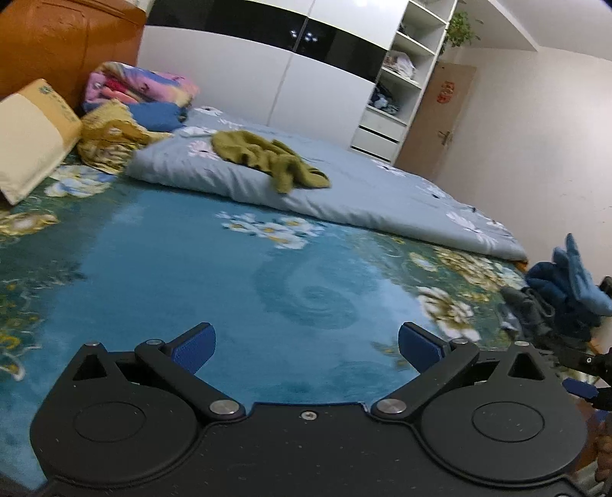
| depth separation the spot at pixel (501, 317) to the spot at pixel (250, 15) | 79.3 cm. |
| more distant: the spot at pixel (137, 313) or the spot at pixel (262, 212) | The spot at pixel (262, 212). |
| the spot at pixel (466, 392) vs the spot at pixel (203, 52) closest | The spot at pixel (466, 392). |
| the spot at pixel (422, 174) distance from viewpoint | 326.7 cm. |
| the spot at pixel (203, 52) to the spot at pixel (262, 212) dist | 157.5 cm. |
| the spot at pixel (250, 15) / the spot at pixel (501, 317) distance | 206.4 cm. |
